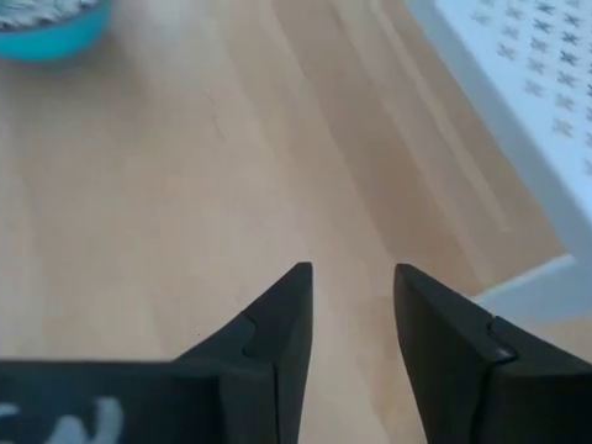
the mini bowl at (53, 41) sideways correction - left 161 millimetres
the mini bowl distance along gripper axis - 154 millimetres
